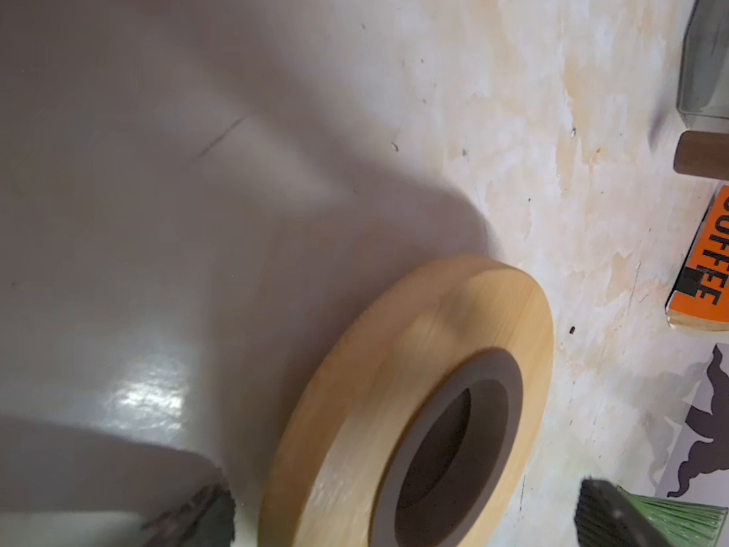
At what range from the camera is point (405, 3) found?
0.312 feet

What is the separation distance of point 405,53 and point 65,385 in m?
0.088

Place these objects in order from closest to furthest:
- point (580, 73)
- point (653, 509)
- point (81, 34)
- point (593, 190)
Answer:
point (81, 34), point (580, 73), point (593, 190), point (653, 509)

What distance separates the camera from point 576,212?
0.182m

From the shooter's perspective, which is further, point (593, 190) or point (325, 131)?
point (593, 190)

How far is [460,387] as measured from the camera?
0.106 m

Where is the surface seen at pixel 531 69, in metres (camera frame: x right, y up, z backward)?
(0.052, 0.059, -0.132)

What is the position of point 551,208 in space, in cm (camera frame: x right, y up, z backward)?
(7.3, 2.4, -16.7)

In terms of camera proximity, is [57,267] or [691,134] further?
[691,134]

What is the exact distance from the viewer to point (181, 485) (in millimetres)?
95

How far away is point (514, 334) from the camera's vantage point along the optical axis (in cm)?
11.8

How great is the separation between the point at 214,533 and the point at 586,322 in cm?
20.2

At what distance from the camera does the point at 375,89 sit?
0.097 meters

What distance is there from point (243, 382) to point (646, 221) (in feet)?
0.824

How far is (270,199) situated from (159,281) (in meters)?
0.024

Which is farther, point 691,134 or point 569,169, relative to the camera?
point 691,134

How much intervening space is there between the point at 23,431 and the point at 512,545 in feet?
0.839

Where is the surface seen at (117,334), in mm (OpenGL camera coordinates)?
(-41, -9, -79)

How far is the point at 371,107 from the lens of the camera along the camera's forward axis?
9.8cm

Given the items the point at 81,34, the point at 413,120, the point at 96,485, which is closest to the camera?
the point at 81,34

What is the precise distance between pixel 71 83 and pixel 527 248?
0.143 metres

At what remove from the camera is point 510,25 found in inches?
4.72

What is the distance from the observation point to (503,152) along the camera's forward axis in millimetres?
135
